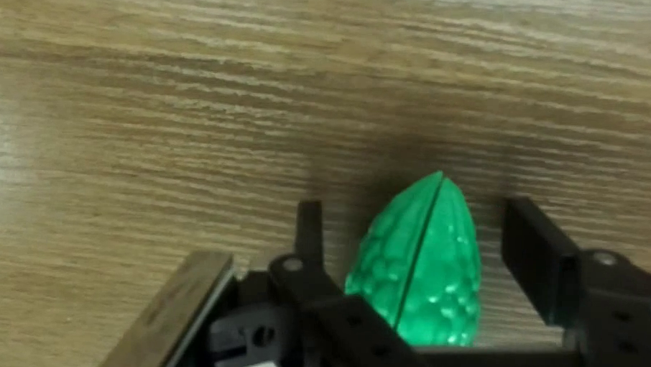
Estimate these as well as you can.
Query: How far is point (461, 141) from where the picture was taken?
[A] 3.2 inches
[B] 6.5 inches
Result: B
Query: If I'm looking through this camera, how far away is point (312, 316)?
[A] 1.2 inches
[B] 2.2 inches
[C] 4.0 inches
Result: C
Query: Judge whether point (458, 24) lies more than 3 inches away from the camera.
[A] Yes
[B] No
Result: A
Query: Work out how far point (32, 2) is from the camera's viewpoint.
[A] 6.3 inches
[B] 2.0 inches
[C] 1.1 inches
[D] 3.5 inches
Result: A
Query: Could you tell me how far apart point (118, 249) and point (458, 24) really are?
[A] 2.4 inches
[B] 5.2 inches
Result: B
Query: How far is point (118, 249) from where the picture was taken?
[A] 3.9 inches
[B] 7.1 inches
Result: B
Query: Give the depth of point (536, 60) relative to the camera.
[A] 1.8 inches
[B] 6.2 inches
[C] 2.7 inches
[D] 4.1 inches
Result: B
